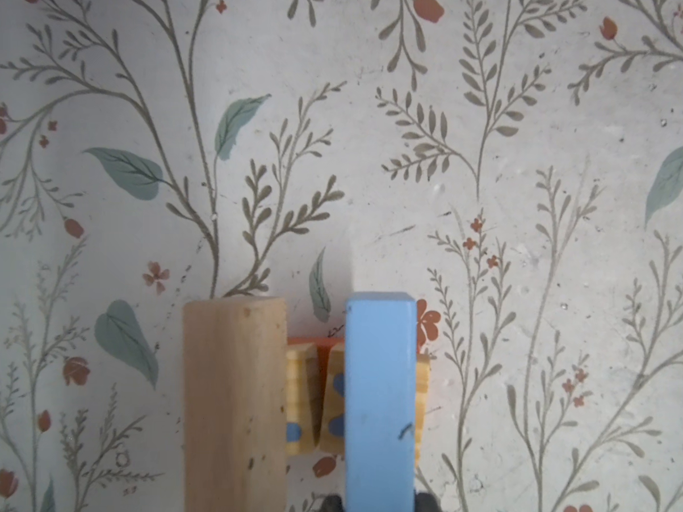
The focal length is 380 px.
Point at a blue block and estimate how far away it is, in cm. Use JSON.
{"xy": [379, 343], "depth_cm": 7.9}
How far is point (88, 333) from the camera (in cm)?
15.1
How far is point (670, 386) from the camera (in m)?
0.13
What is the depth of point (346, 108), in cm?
13.7
